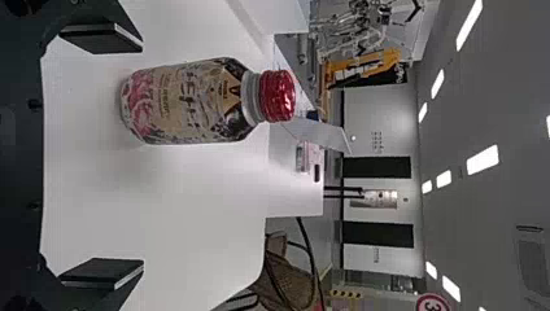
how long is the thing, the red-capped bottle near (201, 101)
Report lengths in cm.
13.2cm.

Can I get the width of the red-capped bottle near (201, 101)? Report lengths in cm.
5.8cm.

